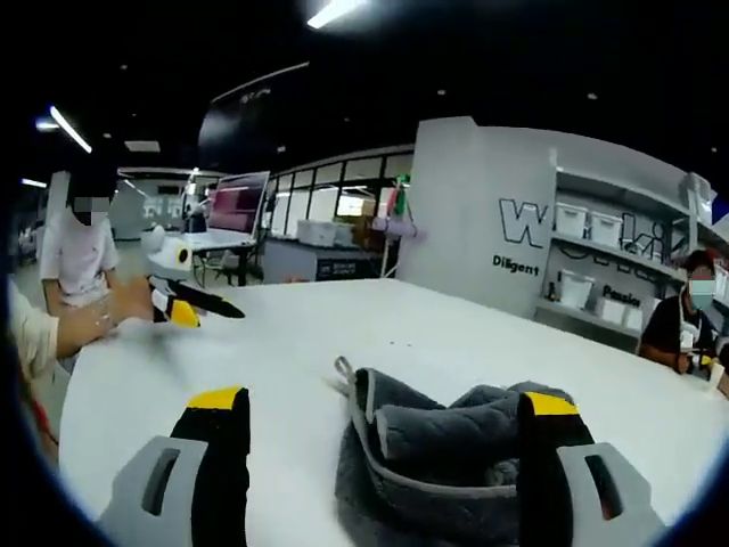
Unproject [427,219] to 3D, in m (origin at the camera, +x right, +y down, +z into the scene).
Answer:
(0.575, -0.771, 2.703)

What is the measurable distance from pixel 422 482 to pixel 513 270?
2584 millimetres

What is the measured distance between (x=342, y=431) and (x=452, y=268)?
2.581 meters

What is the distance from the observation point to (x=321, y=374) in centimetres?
32.7

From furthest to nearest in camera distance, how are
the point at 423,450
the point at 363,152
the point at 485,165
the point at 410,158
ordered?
the point at 363,152 > the point at 410,158 > the point at 485,165 > the point at 423,450

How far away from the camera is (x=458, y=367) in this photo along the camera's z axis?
404 mm

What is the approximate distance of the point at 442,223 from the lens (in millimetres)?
2618

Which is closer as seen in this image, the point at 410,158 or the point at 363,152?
the point at 410,158

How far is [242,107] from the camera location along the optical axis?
0.612 m

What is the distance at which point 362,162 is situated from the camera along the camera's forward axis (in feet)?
13.605

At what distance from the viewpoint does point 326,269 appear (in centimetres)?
239.8

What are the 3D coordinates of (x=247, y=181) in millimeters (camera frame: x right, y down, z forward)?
(-478, -380, 730)

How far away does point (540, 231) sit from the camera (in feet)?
6.656

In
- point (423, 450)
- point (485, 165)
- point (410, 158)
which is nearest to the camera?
point (423, 450)

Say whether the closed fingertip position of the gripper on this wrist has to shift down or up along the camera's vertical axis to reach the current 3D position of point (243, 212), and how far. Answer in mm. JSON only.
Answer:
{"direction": "up", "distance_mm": 315}

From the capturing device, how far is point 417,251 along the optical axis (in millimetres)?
2802

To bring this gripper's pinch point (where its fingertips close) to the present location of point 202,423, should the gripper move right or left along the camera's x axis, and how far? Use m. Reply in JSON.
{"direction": "left", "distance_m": 0.081}

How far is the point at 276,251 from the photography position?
2.674m

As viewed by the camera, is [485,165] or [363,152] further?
[363,152]

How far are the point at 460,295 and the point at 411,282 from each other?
23.98 inches

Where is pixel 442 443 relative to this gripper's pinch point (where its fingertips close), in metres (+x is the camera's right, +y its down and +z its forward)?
(0.026, 0.038, -0.012)

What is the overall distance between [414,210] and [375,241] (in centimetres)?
60.5

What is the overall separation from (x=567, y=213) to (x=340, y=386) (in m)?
1.993

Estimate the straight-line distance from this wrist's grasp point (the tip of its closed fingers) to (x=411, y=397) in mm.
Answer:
151

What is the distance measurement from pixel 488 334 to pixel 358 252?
7.003ft

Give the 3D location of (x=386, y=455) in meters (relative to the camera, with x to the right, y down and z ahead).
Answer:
(0.005, 0.100, 0.117)
